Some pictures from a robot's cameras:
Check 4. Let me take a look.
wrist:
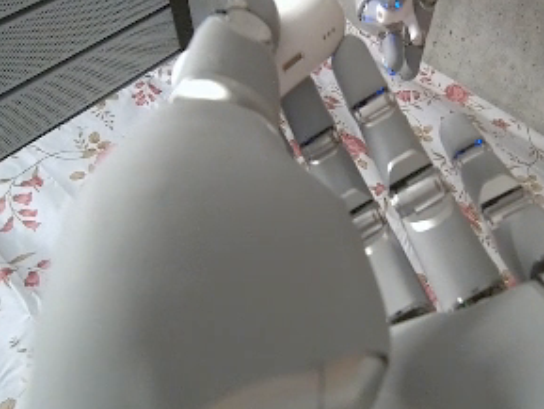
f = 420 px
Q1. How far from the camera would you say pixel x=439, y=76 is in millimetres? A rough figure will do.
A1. About 944 mm

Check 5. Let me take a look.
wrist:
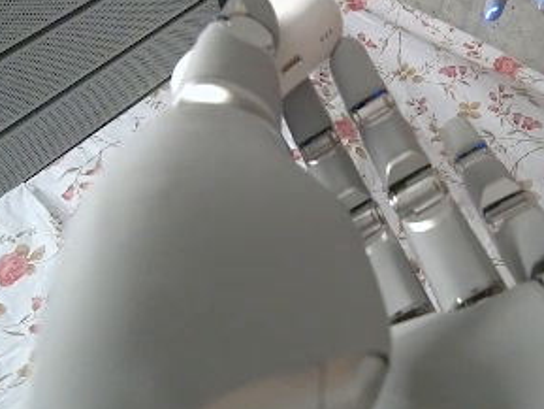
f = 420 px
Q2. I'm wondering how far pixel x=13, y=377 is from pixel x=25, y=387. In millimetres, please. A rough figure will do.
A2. About 21 mm

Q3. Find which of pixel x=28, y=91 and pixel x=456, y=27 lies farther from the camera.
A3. Pixel x=28, y=91

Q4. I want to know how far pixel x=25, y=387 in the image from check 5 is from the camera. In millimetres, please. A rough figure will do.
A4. About 619 mm

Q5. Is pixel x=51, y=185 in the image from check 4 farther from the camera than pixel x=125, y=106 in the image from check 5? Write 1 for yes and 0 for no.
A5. 0

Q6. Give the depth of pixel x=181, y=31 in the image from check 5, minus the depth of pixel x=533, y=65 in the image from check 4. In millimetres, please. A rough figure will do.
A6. 887 mm

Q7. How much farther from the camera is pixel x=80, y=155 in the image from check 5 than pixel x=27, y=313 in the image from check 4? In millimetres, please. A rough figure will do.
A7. 166 mm

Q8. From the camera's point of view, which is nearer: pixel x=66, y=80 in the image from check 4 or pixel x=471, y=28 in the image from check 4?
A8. Pixel x=471, y=28 in the image from check 4

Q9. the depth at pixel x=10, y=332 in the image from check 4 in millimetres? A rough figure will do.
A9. About 628 mm

